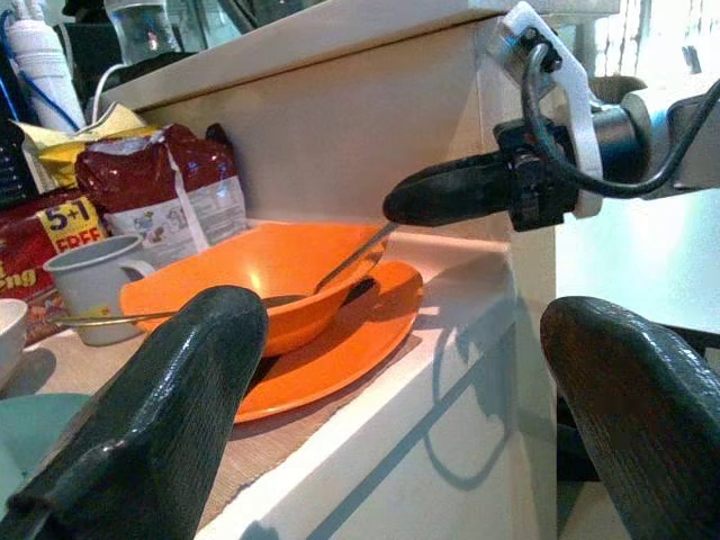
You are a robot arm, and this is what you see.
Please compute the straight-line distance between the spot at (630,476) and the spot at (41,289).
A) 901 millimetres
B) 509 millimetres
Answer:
B) 509 millimetres
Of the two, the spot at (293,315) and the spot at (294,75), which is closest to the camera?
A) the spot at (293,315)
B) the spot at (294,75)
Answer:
A) the spot at (293,315)
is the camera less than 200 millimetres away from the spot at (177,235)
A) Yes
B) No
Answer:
B) No
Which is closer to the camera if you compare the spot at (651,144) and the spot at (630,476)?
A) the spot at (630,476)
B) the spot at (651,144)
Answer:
A) the spot at (630,476)
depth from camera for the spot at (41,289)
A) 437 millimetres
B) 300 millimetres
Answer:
A) 437 millimetres
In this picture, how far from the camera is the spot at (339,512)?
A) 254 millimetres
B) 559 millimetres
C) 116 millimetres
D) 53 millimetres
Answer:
A) 254 millimetres
